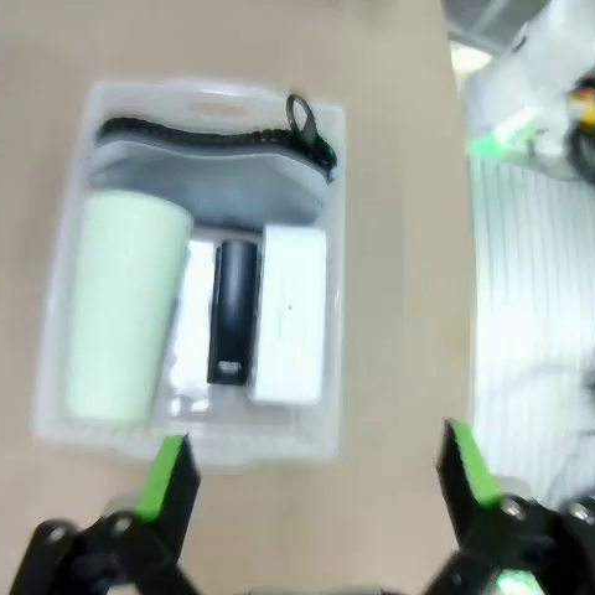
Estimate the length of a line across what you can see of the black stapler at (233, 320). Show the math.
Actual size ≈ 11.0 cm
Edge pixels: (228, 383), (240, 241)
Size in the image = √((240 − 228)² + (383 − 241)²) = 143 px
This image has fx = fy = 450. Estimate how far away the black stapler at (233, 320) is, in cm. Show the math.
Depth = focal length × actual size / size in the image = 450 × 11.0 / 143 = 34.6 cm
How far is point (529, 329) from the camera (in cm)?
59.7
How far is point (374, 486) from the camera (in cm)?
38.6
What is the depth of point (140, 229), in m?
0.30
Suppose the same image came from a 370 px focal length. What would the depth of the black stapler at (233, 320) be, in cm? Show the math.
Depth = focal length × actual size / size in the image = 370 × 11.0 / 143 = 28.5 cm
